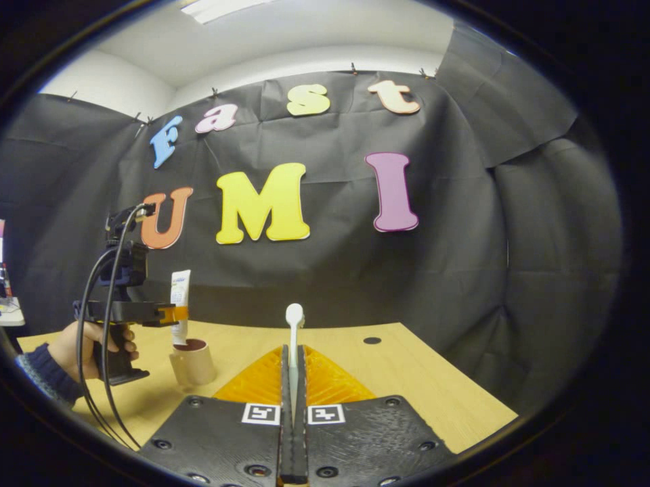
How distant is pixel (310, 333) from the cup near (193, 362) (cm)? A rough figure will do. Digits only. 43
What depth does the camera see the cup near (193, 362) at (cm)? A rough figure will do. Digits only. 29
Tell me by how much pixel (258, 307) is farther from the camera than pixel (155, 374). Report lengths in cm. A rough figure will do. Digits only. 44
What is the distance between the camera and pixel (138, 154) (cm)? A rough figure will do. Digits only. 84
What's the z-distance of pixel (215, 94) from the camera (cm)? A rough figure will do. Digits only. 82
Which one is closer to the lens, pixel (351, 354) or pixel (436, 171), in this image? pixel (351, 354)
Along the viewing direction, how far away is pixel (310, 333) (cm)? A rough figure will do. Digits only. 66
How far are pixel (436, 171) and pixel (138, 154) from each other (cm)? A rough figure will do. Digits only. 154
